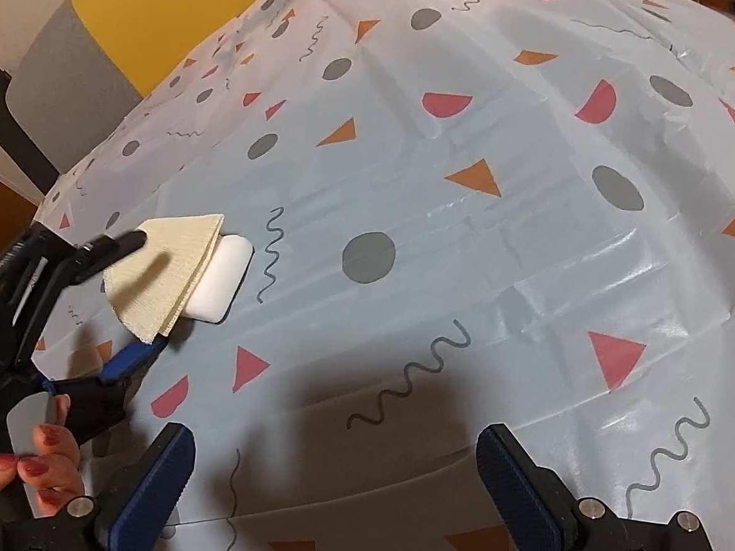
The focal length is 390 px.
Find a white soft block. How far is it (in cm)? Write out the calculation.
Position in the image: (228, 278)
Edges: (200, 321), (243, 237)
Size in the image = √((243 - 200)² + (321 - 237)²) = 94 px
Actual size ≈ 5.9 cm
Distance = focal length · actual size / size in the image = 390 · 5.9 / 94 = 24.5 cm
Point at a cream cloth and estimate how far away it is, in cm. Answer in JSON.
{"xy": [168, 270], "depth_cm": 23.1}
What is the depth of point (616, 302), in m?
0.132
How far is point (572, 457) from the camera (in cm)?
12.1
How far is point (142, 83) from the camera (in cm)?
67.8
